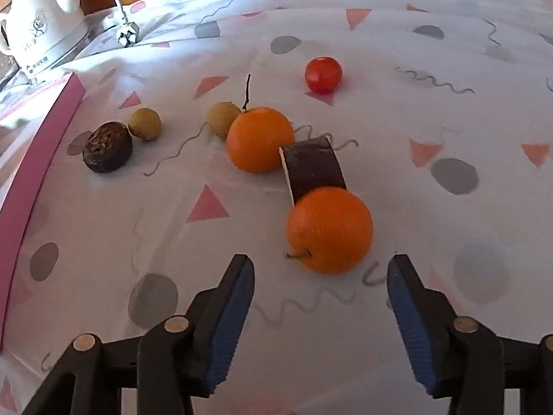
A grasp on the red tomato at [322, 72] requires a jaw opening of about 28 millimeters.
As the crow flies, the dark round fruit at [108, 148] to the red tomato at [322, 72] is 168 millimeters.
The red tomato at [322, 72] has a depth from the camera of 235 millimeters.
